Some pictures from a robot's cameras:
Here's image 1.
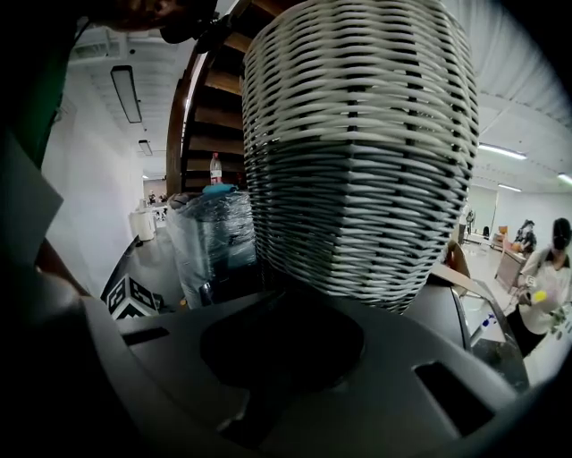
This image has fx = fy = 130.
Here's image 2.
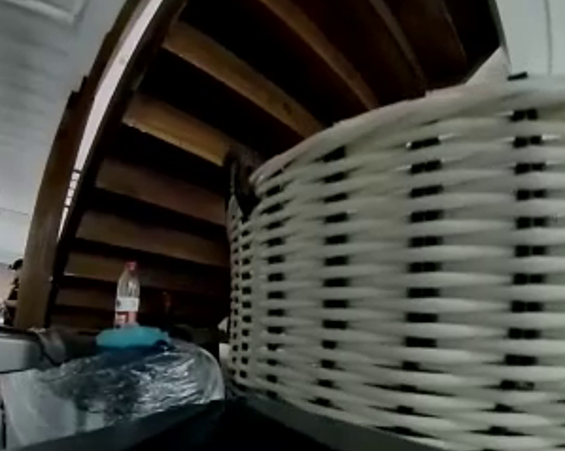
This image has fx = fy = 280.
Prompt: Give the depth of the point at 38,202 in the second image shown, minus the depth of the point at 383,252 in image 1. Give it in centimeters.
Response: 105.8

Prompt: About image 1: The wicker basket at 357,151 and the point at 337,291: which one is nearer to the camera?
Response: wicker basket at 357,151

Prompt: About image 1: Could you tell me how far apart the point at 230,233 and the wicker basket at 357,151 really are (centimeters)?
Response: 66.2

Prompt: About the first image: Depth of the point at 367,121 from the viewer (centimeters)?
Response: 6.6

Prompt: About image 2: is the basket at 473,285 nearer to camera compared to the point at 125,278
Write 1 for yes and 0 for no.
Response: 1

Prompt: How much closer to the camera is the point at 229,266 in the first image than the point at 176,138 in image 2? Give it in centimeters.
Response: 34.0

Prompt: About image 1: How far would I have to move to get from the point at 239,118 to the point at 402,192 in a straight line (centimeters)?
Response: 134.5

